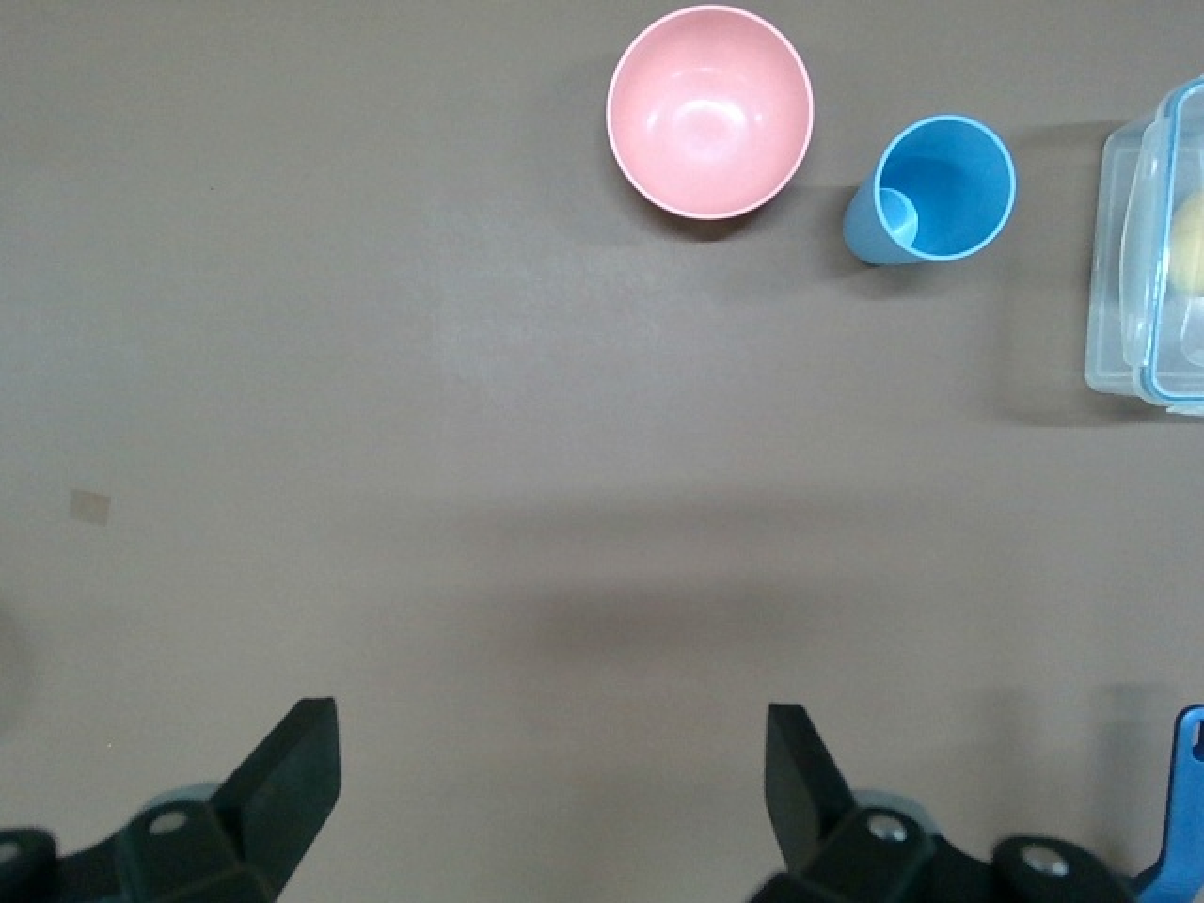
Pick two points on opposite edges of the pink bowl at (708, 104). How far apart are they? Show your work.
Actual size ~ 13.4 cm
Edges: (608, 112), (811, 112)
Size in the image = 811 - 608 = 203 px
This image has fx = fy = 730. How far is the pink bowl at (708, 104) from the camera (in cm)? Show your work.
Depth = focal length * actual size / size in the image = 730 * 13.4 / 203 = 48.2 cm
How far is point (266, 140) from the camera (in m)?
0.530
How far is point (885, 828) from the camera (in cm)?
10.3
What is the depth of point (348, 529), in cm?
55.7
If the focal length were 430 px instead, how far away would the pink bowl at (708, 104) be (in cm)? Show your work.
Depth = focal length * actual size / size in the image = 430 * 13.4 / 203 = 28.4 cm
